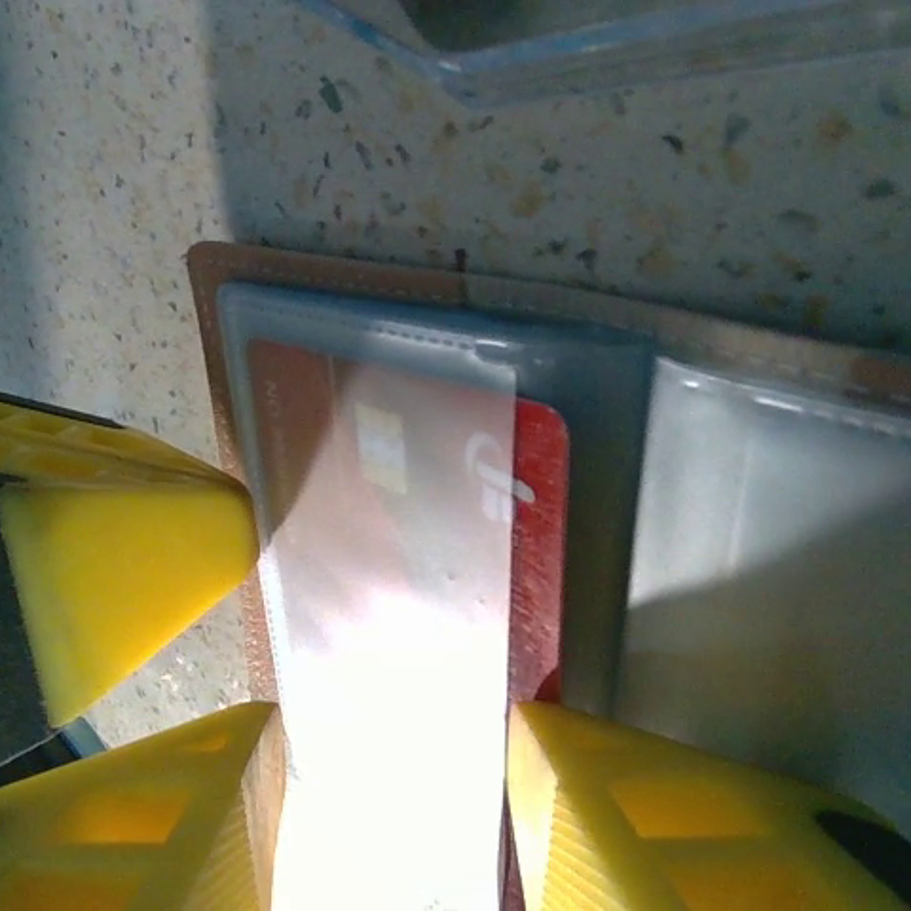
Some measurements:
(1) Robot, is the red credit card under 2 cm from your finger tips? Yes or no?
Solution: No.
